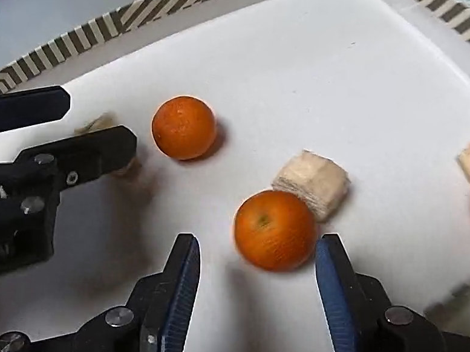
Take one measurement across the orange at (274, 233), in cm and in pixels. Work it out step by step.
True size ≈ 2.9 cm
Edges: (268, 271), (281, 191)
Size in the image = sqrt((281 - 268)^2 + (271 - 191)^2) = 81 px
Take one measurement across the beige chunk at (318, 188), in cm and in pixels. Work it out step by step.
True size ≈ 2.8 cm
Edges: (283, 165), (342, 203)
Size in the image = sqrt((342 - 283)^2 + (203 - 165)^2) = 70 px
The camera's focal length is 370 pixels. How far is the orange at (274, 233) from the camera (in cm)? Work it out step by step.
Depth = focal length * true size / size in the image = 370 * 2.9 / 81 = 13.2 cm
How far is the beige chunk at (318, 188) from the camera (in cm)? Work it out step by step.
Depth = focal length * true size / size in the image = 370 * 2.8 / 70 = 14.8 cm
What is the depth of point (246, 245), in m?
0.130
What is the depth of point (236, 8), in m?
0.250
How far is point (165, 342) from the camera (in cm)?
7.2
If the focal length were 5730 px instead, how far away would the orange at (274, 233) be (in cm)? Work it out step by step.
Depth = focal length * true size / size in the image = 5730 * 2.9 / 81 = 205.1 cm
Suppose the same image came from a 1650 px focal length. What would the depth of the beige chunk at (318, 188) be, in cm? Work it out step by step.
Depth = focal length * true size / size in the image = 1650 * 2.8 / 70 = 66.0 cm
